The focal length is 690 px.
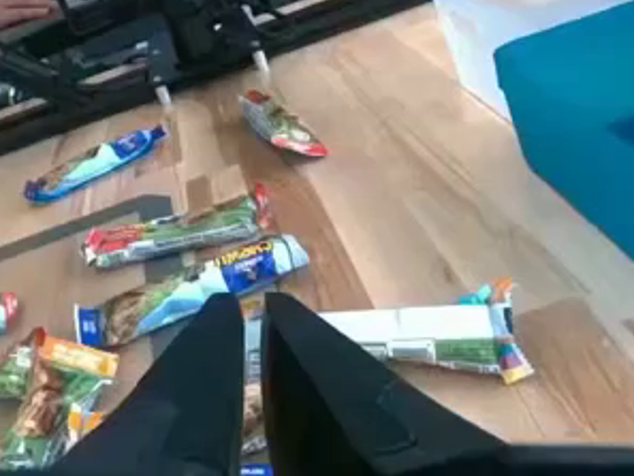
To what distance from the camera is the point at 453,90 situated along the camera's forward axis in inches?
21.26

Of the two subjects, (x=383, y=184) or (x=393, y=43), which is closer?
(x=383, y=184)

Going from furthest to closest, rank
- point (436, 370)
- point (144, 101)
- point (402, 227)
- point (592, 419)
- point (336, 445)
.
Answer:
point (144, 101) → point (402, 227) → point (436, 370) → point (592, 419) → point (336, 445)

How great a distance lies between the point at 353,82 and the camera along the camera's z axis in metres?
0.612

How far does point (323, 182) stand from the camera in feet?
1.560

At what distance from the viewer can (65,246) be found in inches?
19.40

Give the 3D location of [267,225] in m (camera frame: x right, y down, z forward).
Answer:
(-0.033, -0.008, 0.447)

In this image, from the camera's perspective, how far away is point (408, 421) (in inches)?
2.69

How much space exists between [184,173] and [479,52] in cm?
23.2

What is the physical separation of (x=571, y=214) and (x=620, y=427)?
0.443 ft

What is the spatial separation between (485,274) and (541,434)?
99 mm

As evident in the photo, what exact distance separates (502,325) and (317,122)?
0.983 ft

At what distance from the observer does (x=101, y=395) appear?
33.9 cm

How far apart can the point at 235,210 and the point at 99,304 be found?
10.5 centimetres

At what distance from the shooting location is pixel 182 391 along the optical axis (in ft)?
0.231

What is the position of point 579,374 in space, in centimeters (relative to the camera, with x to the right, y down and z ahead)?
(9.9, 5.2, 29.5)

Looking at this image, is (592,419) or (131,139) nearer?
(592,419)

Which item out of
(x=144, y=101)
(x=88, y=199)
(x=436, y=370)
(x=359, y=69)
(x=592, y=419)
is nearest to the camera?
(x=592, y=419)

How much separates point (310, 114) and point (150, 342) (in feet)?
0.911

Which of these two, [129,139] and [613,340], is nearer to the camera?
[613,340]

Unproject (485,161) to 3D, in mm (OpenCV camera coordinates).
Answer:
(99, -47, 446)

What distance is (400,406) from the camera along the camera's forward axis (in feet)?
0.234

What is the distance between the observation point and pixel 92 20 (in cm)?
52.2
